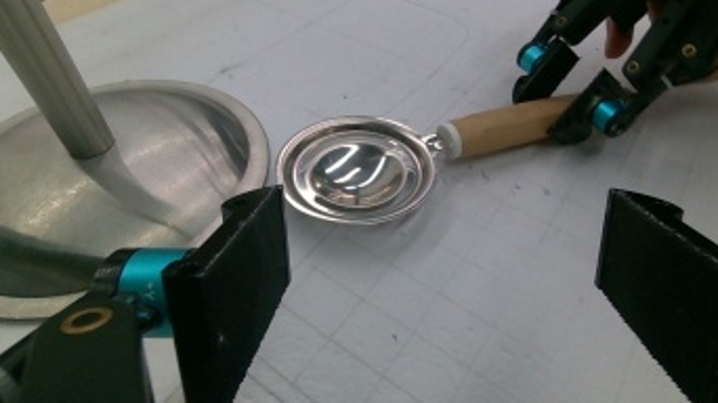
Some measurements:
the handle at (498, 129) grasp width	19 mm
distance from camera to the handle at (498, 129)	224 mm
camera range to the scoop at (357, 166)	213 mm
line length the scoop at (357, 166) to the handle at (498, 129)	72 mm
